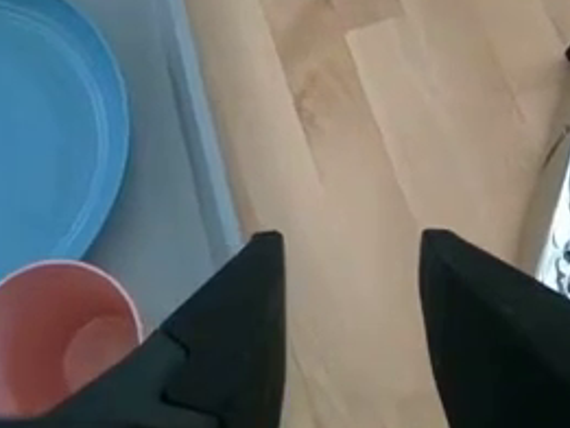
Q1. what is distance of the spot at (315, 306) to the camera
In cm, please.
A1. 43.8

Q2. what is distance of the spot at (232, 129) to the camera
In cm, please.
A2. 46.8

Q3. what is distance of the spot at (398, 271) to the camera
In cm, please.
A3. 44.3

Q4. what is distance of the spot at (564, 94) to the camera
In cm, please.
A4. 46.8

